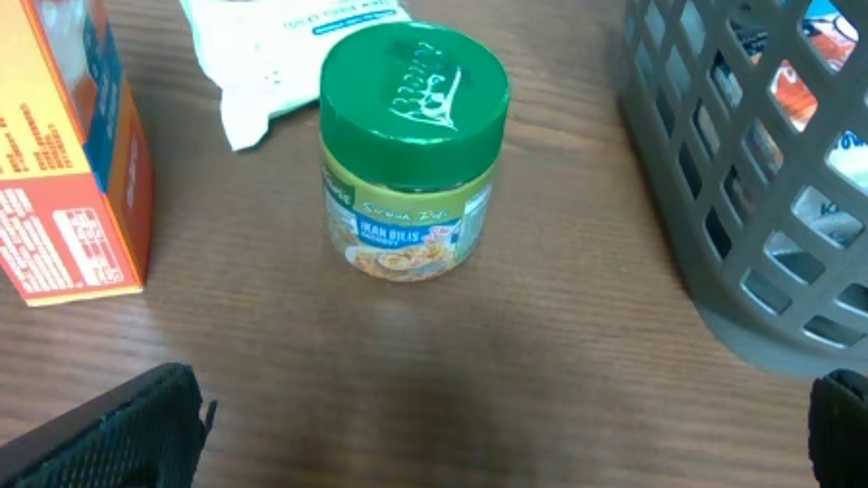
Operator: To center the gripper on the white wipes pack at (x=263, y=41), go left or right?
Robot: left
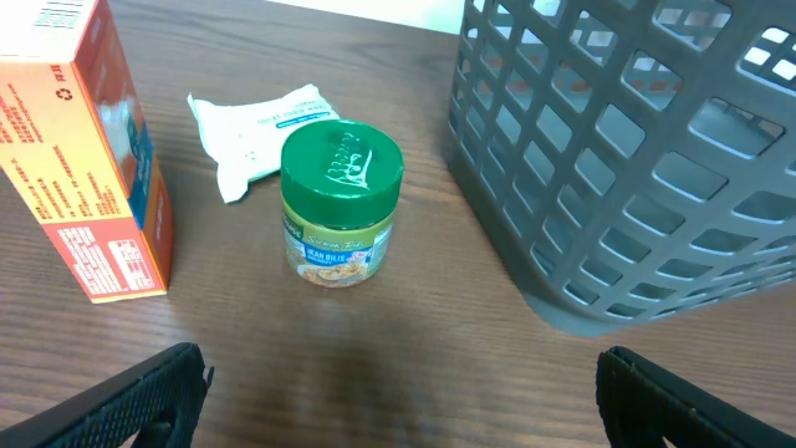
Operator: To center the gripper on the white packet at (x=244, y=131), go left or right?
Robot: left
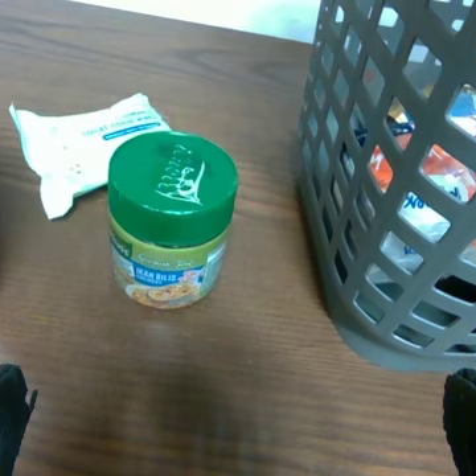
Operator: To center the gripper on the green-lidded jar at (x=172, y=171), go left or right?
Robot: left
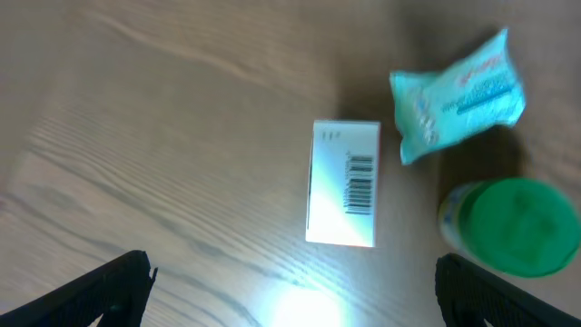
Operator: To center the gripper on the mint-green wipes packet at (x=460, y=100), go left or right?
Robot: right
